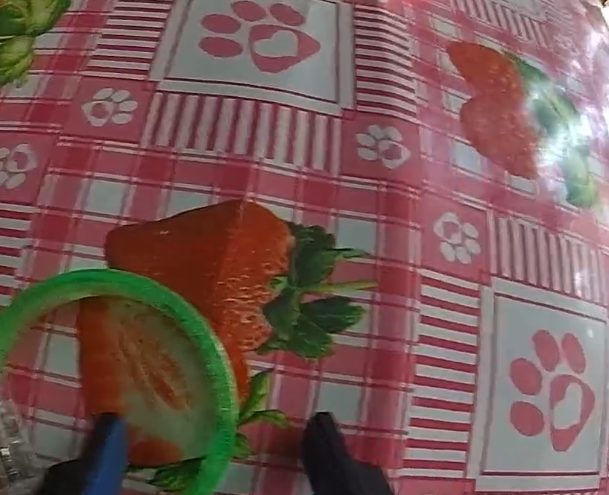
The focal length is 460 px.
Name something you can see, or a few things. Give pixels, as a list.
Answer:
- green bangle (107,391)

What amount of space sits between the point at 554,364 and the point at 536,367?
1.1 centimetres

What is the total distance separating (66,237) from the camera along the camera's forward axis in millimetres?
130

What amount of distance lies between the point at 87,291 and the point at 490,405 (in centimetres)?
13.2

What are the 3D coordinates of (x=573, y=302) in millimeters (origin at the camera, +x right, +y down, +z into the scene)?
(111, 18, 163)

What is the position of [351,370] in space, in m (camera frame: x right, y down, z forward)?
(0.015, 0.036, 0.133)

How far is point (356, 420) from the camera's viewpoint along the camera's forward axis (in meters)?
0.128

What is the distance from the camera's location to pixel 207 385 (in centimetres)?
12.2

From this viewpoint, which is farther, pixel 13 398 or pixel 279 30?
pixel 279 30

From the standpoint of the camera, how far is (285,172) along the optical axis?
15.2 centimetres

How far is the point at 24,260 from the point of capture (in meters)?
0.124

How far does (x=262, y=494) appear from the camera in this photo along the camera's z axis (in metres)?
0.115

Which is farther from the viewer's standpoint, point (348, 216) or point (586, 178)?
point (586, 178)

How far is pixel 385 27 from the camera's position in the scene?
19.0 centimetres

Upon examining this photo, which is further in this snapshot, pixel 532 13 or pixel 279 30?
pixel 532 13

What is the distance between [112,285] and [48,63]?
103 mm

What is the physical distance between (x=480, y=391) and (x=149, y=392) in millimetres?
106

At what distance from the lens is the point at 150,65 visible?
159 millimetres
